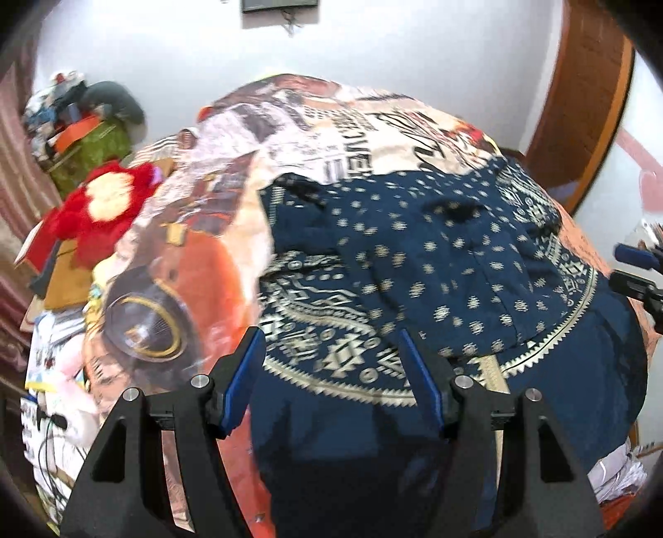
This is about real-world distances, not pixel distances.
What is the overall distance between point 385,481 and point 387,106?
768 mm

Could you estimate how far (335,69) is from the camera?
1.153 m

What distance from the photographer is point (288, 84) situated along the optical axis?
608 mm

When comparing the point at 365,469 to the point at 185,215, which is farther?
the point at 185,215

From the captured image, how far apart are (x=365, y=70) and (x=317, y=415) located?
164.0 centimetres

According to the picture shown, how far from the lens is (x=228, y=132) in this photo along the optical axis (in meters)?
0.503

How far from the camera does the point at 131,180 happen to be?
0.407 metres

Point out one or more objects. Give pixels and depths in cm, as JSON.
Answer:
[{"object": "navy garment", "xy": [414, 257], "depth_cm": 19.9}, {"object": "printed bedspread", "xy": [207, 232], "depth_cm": 31.0}]

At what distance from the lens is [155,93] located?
0.957 m

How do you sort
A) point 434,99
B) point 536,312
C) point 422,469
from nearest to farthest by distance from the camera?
point 422,469
point 536,312
point 434,99

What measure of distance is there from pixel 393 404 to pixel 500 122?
2.304 metres

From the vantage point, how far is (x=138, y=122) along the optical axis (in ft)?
3.415

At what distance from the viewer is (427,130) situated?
480 millimetres

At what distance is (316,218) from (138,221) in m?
0.255

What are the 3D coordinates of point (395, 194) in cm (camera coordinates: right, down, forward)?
(8.2, -9.4, 31.4)

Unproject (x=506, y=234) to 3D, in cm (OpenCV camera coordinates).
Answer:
(18.3, -3.4, 22.2)

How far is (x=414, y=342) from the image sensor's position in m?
0.095

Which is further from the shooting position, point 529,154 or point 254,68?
point 529,154
